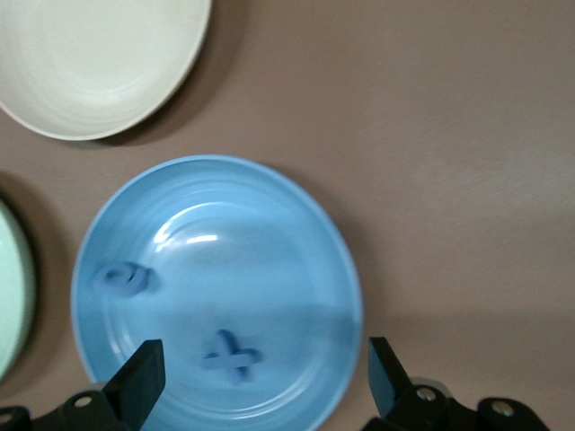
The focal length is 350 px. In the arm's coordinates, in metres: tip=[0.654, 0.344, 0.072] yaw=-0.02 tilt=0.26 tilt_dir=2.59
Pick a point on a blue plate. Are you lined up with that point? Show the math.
Blue plate: at (212, 258)
Going straight down, the gripper lands at: (296, 307)
Gap right in the picture ≈ -0.061 m
Gap up in the picture ≈ 0.032 m
Picture right, in the arm's axes = (cos(yaw), sin(yaw)) = (cos(-0.02), sin(-0.02)) = (1.000, -0.020)
Picture up, in the arm's axes = (-sin(yaw), cos(yaw)) = (0.020, 1.000)
Move = gap right × picture right + gap up × picture up = -0.061 × (1.000, -0.020) + 0.032 × (0.020, 1.000) = (-0.060, 0.033) m
New position = tip + move = (0.654, 0.344) + (-0.060, 0.033) = (0.594, 0.377) m
Length of the move = √((-0.060)² + 0.033²) = 0.068 m
Lined up (within 0.02 m)? 0.068 ≥ 0.02, so no
